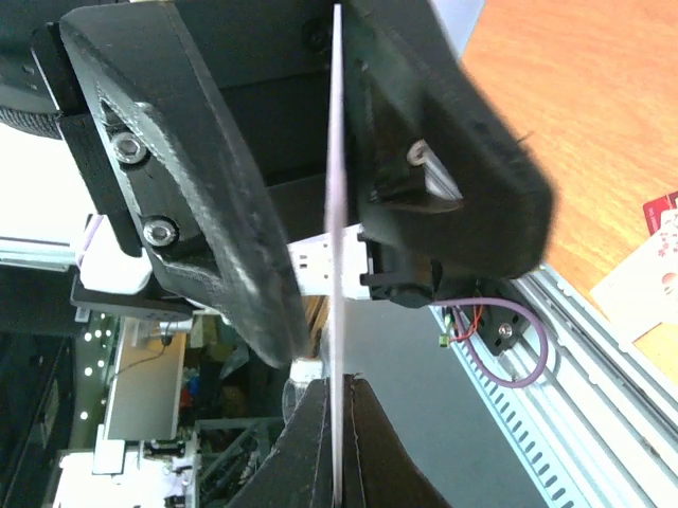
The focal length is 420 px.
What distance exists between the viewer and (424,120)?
0.076 meters

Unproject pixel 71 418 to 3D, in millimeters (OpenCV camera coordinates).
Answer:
(-2160, 1370, 3365)

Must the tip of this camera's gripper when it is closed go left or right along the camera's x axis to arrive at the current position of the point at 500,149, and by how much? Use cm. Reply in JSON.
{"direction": "right", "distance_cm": 2.4}

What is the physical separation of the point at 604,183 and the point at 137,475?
3.525 meters

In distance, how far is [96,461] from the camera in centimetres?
292.8

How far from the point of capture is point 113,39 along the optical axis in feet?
0.246

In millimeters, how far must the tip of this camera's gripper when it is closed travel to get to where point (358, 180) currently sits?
60

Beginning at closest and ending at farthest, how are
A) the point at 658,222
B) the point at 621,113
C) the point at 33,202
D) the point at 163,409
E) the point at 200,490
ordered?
the point at 658,222, the point at 621,113, the point at 33,202, the point at 163,409, the point at 200,490

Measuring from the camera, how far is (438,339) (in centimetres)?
55.8

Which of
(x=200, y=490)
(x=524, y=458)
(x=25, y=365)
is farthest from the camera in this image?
(x=25, y=365)

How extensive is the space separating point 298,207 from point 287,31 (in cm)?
4.8

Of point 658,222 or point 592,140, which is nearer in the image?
point 658,222

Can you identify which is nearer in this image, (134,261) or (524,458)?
(134,261)

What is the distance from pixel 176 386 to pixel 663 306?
0.908m

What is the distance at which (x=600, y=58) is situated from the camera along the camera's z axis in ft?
1.256

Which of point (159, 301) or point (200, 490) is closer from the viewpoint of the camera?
point (159, 301)

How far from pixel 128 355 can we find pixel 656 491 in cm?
84.0

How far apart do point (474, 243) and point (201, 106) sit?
0.049m

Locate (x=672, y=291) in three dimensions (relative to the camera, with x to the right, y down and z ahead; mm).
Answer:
(250, 30, 306)

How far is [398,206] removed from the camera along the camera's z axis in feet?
0.333

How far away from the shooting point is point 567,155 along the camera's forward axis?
404 mm

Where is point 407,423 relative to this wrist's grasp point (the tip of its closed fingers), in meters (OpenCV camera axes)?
(0.102, 0.215, 0.503)

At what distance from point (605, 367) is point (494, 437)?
151 millimetres

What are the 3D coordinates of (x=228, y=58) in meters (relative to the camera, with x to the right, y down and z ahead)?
(-0.027, -0.048, 0.102)

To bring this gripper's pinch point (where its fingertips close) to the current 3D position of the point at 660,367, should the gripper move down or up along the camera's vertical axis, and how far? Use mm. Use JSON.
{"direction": "down", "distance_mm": 54}

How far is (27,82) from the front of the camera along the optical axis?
0.153 metres

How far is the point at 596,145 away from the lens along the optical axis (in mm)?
377
